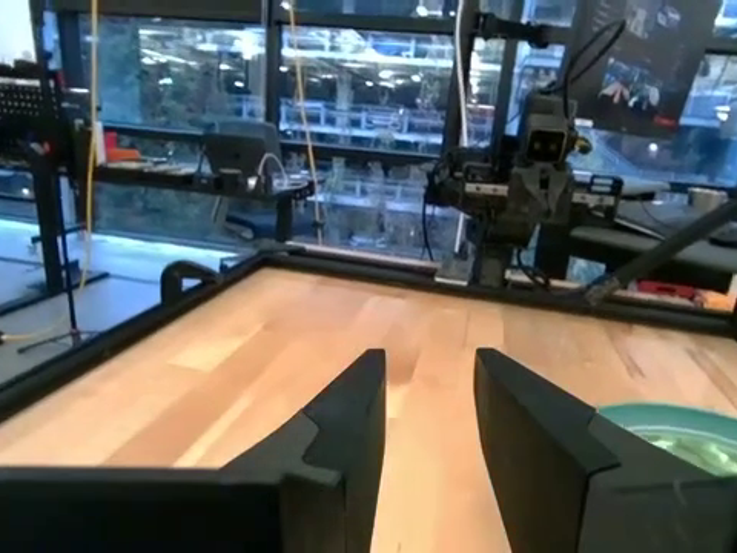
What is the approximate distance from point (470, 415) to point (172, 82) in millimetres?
3862

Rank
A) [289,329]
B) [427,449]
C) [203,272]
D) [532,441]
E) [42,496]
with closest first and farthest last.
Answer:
[42,496]
[532,441]
[427,449]
[289,329]
[203,272]

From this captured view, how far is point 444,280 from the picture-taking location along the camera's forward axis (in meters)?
0.773

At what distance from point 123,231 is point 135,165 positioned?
5.607 feet

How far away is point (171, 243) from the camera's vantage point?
367.0 centimetres

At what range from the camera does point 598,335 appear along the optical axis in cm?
66.0

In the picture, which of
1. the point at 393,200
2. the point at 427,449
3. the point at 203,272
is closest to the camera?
the point at 427,449

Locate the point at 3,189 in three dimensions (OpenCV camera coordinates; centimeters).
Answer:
(-277.3, -66.0, 383.1)

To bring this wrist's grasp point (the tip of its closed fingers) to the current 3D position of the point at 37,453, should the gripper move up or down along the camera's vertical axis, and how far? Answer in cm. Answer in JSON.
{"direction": "down", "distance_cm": 10.7}

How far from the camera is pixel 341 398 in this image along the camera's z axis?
0.259ft

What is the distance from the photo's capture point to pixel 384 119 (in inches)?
132.26

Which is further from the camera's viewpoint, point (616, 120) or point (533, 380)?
point (616, 120)

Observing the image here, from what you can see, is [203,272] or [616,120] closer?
[203,272]

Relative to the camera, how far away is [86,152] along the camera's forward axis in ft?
7.095

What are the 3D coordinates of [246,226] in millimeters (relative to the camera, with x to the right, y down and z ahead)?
(-723, -296, 2981)

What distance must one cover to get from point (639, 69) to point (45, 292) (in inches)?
115.21

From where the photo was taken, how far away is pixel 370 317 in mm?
659

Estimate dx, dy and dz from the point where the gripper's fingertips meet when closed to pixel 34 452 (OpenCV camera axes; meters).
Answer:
(-0.254, 0.107, 0.252)

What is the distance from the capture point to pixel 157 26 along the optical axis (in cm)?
358.0

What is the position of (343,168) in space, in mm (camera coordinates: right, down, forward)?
(-174, -753, 3482)

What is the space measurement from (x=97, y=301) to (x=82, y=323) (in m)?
0.296

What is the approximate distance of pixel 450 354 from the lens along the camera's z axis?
1.887 feet

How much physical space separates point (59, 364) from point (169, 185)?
1.811m

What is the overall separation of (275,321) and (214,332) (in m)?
0.077

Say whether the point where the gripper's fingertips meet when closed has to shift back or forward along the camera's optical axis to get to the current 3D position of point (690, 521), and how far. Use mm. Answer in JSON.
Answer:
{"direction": "back", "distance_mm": 68}

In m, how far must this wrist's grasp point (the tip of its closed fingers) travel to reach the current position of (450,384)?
0.415

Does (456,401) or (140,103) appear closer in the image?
(456,401)
